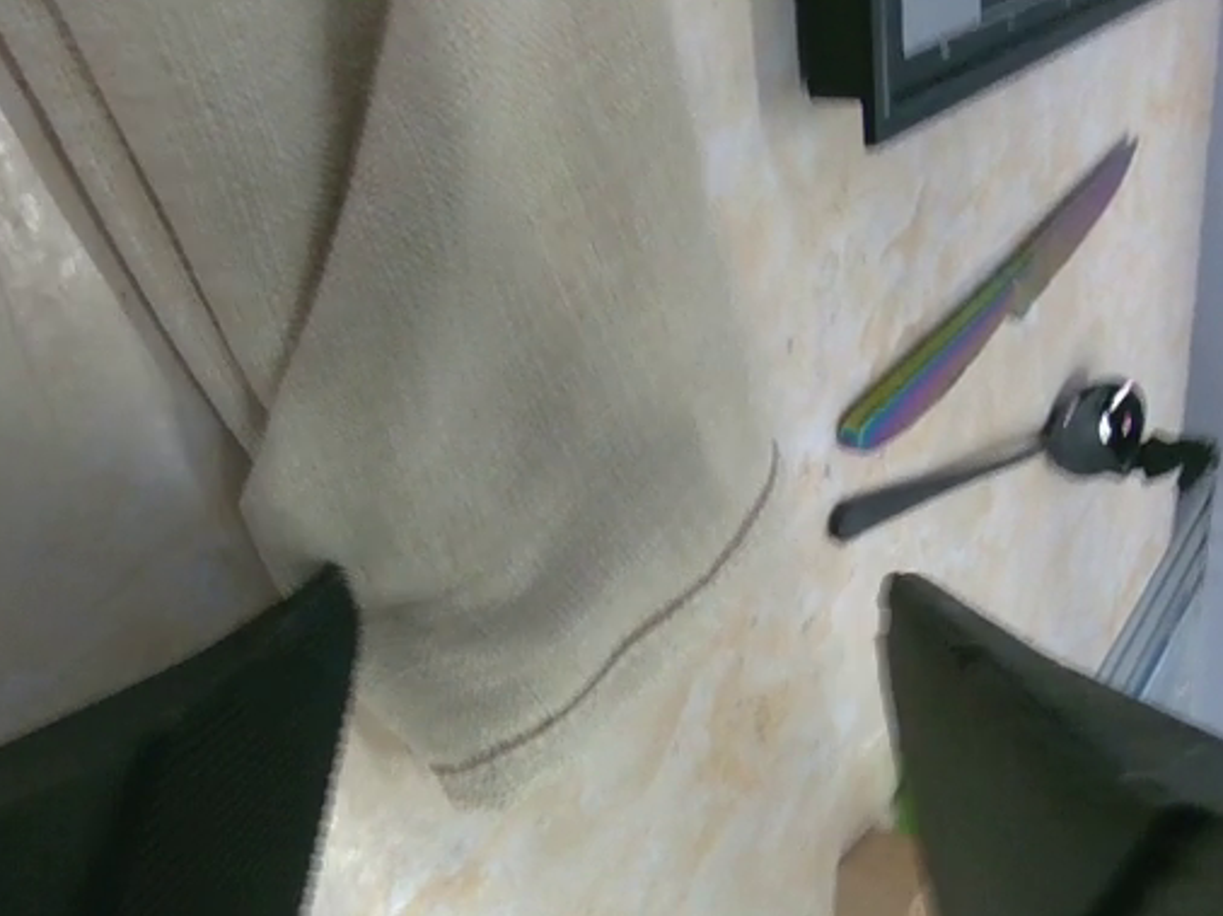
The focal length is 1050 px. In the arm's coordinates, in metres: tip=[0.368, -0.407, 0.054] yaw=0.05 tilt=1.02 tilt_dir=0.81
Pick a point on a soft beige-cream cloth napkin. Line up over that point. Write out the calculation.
Soft beige-cream cloth napkin: at (354, 85)
Spot straight below the gripper: (551, 581)
Offset right in the image ≈ -0.022 m
Offset up in the image ≈ 0.070 m
Image right, in the arm's axes = (cos(yaw), sin(yaw)) = (cos(0.05), sin(0.05)) = (0.999, 0.050)
Image up, in the arm's axes = (-sin(yaw), cos(yaw)) = (-0.050, 0.999)
Move = offset right × image right + offset up × image up = -0.022 × (0.999, 0.050) + 0.070 × (-0.050, 0.999) = (-0.025, 0.069) m
Target = tip + move = (0.368, -0.407) + (-0.025, 0.069) = (0.343, -0.338) m
Length of the move = √((-0.025)² + 0.069²) = 0.073 m
Lined up to begin with (within 0.02 m)? 0.073 ≥ 0.02, so no
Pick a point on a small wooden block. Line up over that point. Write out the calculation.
Small wooden block: at (880, 878)
Spot straight below the gripper: (551, 581)
Offset right in the image ≈ 0.158 m
Offset up in the image ≈ -0.143 m
Image right, in the arm's axes = (cos(yaw), sin(yaw)) = (cos(0.05), sin(0.05)) = (0.999, 0.050)
Image up, in the arm's axes = (-sin(yaw), cos(yaw)) = (-0.050, 0.999)
Move = offset right × image right + offset up × image up = 0.158 × (0.999, 0.050) + (-0.143) × (-0.050, 0.999) = (0.165, -0.135) m
Target = tip + move = (0.368, -0.407) + (0.165, -0.135) = (0.533, -0.542) m
Length of the move = √(0.165² + (-0.135)²) = 0.213 m
Lined up to begin with (within 0.02 m)? 0.213 ≥ 0.02, so no
